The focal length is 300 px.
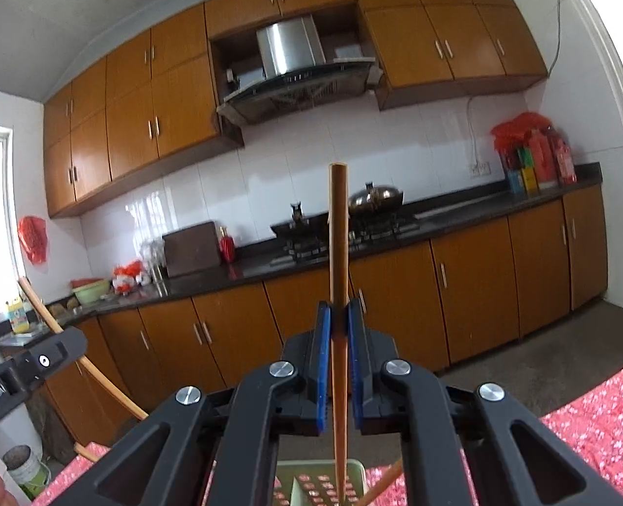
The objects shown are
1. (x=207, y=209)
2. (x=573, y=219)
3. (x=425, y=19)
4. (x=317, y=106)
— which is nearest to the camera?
(x=573, y=219)

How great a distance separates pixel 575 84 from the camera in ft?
3.29

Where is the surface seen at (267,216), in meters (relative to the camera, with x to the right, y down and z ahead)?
(-0.275, -0.224, 1.847)

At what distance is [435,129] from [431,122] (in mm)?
49

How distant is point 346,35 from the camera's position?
63.70 inches

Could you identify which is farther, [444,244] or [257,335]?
[257,335]

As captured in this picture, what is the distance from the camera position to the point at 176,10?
137.0 cm

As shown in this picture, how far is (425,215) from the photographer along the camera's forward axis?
5.367 ft

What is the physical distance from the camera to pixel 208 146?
156.7cm

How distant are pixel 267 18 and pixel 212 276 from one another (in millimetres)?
1471

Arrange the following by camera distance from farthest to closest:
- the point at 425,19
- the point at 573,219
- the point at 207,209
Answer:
the point at 207,209, the point at 425,19, the point at 573,219

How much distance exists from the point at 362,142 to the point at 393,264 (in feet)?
2.82

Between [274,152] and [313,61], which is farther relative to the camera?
[274,152]

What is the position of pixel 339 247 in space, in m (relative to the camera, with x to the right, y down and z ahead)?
(0.010, -0.002, 0.106)

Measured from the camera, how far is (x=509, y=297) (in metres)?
1.24

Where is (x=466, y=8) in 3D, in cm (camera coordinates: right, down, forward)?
(89.1, -145.7, 117.7)

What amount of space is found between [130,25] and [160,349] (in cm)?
217.1

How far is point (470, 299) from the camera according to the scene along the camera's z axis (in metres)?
1.26

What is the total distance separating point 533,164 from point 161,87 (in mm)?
2243

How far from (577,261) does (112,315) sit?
8.522 ft

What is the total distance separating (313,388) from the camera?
0.08 metres

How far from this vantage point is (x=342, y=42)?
5.352 feet

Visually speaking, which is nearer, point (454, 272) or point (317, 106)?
point (454, 272)
